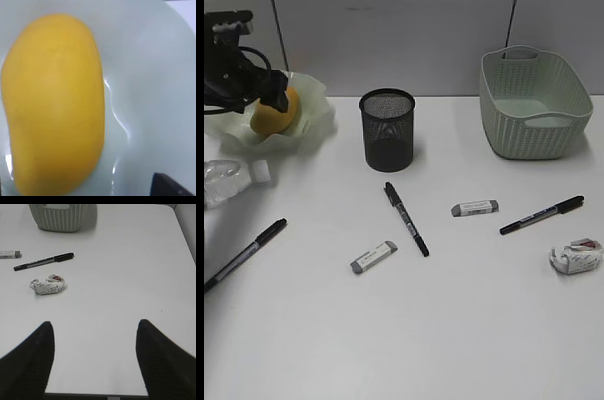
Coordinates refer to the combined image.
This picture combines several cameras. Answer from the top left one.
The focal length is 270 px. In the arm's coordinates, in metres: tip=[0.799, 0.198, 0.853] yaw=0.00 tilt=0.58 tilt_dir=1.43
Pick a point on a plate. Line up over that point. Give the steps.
Plate: pixel (177, 81)
Going straight down, the gripper lands at: (68, 188)
Error right in the picture ≈ 0.064 m
Error up in the picture ≈ 0.062 m
Picture right, in the arm's axes = (cos(yaw), sin(yaw)) = (cos(0.00), sin(0.00)) = (1.000, 0.000)
Picture up, in the arm's axes = (-sin(yaw), cos(yaw)) = (0.000, 1.000)
Move = error right * picture right + error up * picture up = 0.064 * (1.000, 0.000) + 0.062 * (0.000, 1.000) = (0.064, 0.062) m
Target = tip + move = (0.799, 0.198) + (0.064, 0.062) = (0.863, 0.260) m
Distance to move = sqrt(0.064^2 + 0.062^2) = 0.089 m
Already lined up (within 0.02 m)? 0.089 >= 0.02, so no
